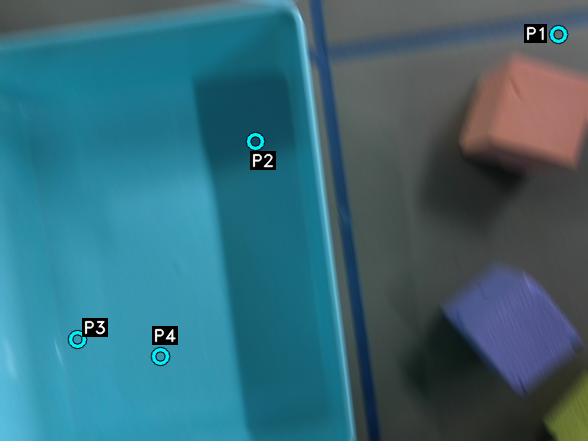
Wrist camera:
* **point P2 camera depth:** 36 centimeters
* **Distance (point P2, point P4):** 20 centimeters
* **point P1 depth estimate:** 35 centimeters
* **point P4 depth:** 36 centimeters
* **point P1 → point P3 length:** 48 centimeters
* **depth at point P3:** 36 centimeters
